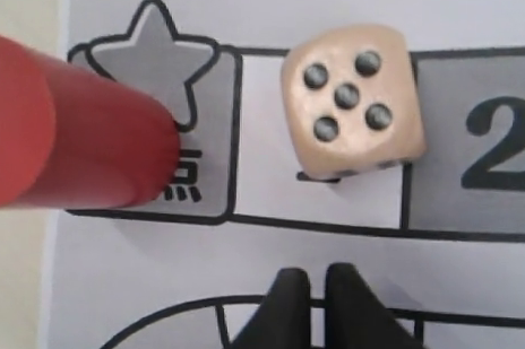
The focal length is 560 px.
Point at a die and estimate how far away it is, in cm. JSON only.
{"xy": [346, 81], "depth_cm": 11.9}
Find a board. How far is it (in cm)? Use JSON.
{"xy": [507, 244], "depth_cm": 14.1}
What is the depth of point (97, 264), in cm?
16.3
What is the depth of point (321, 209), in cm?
15.0
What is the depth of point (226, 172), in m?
0.156
